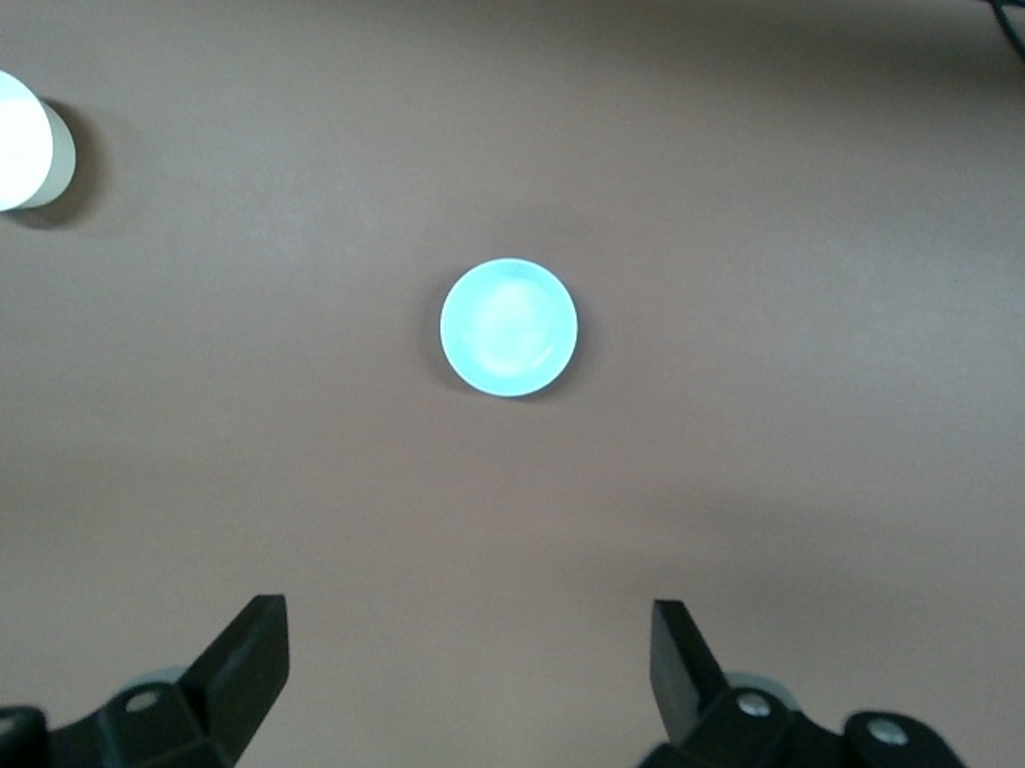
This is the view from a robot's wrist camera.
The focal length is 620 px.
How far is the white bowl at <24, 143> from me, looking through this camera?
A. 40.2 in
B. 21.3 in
B

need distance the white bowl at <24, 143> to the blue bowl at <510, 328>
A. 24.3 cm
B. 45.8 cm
B

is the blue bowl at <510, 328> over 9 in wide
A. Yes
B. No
B

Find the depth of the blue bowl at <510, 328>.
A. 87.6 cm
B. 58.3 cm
B

